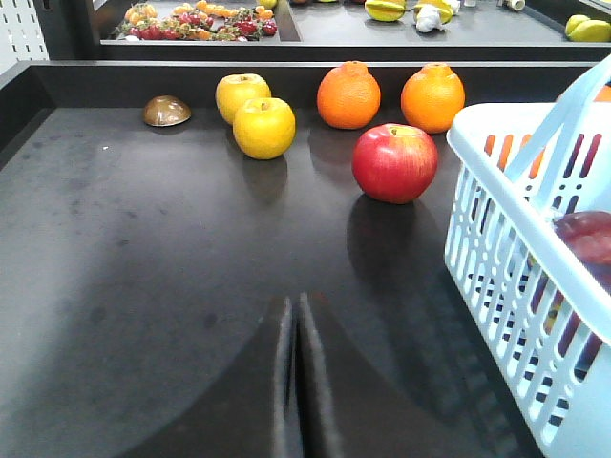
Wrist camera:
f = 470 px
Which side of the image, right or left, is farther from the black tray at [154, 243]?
right
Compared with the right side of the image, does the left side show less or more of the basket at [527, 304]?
less
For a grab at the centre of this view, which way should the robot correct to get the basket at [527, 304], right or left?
right
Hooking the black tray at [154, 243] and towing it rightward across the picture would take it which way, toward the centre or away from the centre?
toward the centre
